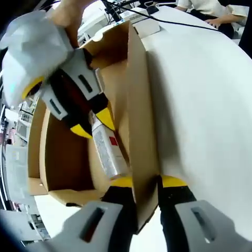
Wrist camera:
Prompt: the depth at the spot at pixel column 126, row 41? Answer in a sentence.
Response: The camera is separated from the spot at pixel column 126, row 41 by 0.188 metres.

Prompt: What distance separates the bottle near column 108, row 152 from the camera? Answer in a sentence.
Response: The camera is separated from the bottle near column 108, row 152 by 0.159 metres.

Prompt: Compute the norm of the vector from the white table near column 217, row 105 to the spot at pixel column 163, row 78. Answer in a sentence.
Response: The distance separating the white table near column 217, row 105 and the spot at pixel column 163, row 78 is roughly 0.103 metres.

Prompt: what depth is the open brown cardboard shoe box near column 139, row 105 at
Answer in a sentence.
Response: The open brown cardboard shoe box near column 139, row 105 sits 0.110 metres from the camera.

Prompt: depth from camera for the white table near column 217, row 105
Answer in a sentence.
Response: The white table near column 217, row 105 lies at roughly 0.118 metres from the camera.

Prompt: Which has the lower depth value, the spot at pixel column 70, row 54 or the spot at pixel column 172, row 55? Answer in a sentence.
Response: The nearer to the camera, of the spot at pixel column 70, row 54 and the spot at pixel column 172, row 55, is the spot at pixel column 70, row 54.

